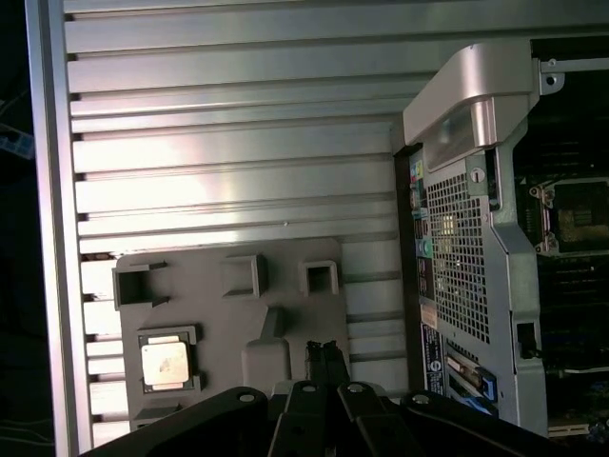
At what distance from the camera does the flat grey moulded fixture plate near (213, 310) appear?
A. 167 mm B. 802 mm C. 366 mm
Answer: C.
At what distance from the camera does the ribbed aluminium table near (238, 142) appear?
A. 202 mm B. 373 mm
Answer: B.
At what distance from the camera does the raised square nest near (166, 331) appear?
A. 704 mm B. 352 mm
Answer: B.
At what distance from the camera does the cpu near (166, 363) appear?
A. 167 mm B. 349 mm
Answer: B.
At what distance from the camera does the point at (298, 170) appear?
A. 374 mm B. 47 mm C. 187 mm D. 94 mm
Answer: A.
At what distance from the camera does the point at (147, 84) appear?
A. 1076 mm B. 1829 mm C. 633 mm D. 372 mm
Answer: D.
